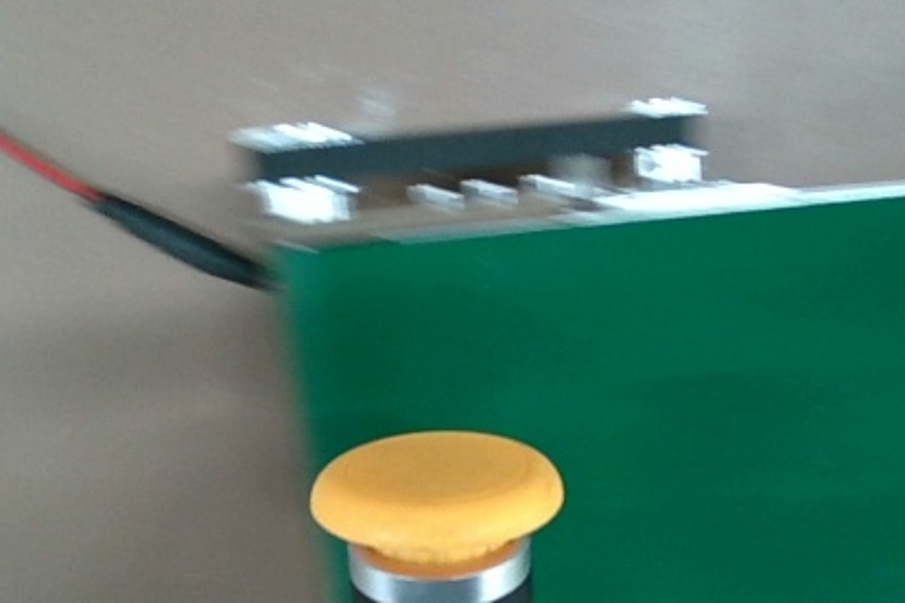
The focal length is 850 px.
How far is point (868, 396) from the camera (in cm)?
23.0
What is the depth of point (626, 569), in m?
0.24
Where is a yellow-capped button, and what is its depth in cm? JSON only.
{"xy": [431, 499], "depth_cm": 13.4}
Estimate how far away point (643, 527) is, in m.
0.24
